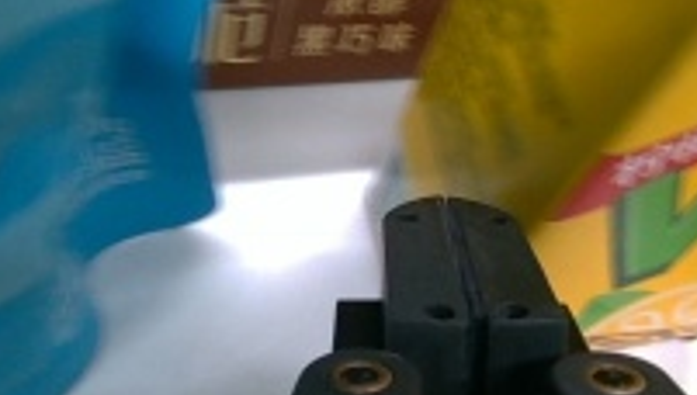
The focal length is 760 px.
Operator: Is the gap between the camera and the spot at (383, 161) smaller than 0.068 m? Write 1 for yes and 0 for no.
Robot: 0
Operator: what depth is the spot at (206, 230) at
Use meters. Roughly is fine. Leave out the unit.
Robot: 0.14
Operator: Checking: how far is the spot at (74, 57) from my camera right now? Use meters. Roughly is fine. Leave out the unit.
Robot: 0.08
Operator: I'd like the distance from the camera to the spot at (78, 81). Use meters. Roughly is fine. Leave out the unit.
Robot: 0.08
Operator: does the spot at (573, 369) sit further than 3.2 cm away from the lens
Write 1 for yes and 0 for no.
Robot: 1
